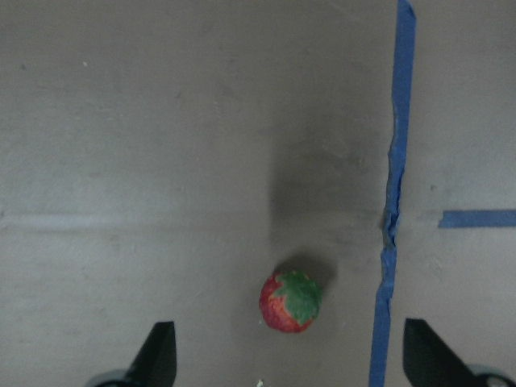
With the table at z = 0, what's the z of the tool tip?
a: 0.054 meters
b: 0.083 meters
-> a
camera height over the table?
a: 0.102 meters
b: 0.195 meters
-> b
